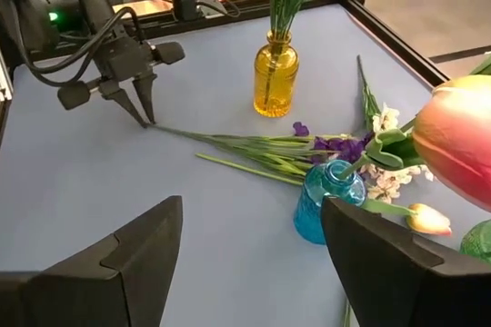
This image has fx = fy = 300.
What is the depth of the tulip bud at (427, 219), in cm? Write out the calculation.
Physical size ≈ 4.8 cm
Opposite edges: (410, 215), (449, 225)
Size in pixels = √((449 − 410)² + (225 − 215)²) = 40 px
Distance from the camera = focal length × physical size / size in pixels = 300 × 4.8 / 40 = 36.0 cm
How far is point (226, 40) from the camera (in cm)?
62.5
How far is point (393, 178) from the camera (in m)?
0.375
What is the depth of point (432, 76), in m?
0.514
